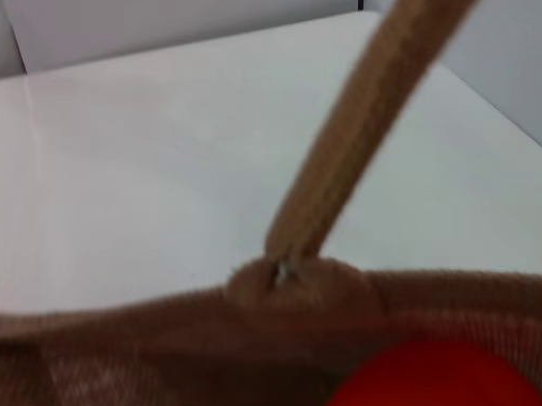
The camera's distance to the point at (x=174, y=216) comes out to 19 inches.
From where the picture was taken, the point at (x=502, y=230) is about 18 inches away.
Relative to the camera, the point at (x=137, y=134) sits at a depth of 23 inches.
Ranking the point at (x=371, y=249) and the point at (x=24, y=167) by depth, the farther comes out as the point at (x=24, y=167).
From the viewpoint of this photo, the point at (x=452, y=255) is 17 inches away.
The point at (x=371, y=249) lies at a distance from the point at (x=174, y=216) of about 6 inches.
